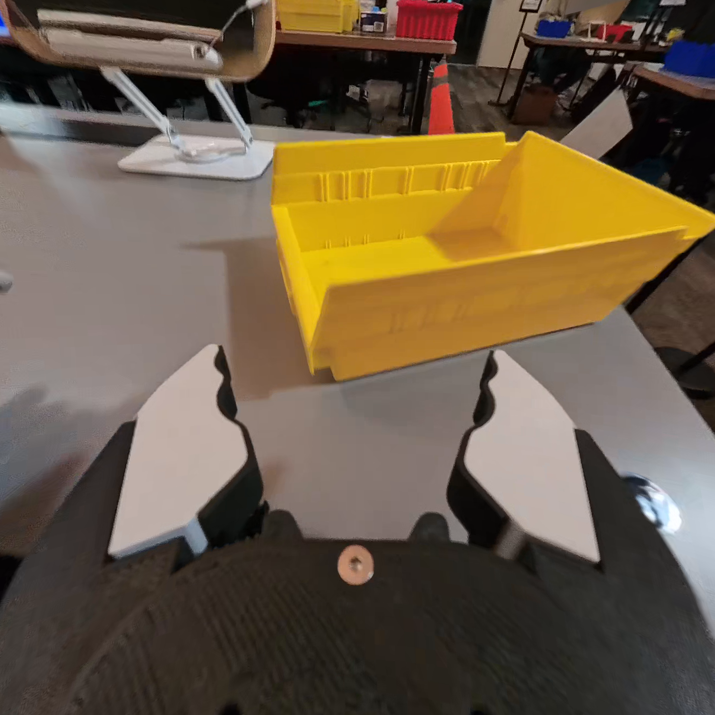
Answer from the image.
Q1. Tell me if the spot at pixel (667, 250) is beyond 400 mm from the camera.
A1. No

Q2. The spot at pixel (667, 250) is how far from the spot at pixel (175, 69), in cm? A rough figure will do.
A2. Roughly 53 cm

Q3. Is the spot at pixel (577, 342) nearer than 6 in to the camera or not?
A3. No

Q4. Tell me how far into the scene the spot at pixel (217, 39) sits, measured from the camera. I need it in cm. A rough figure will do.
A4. Roughly 34 cm

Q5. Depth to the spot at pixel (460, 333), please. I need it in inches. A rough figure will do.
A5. Roughly 9 in

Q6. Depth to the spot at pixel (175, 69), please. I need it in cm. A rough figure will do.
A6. Roughly 36 cm

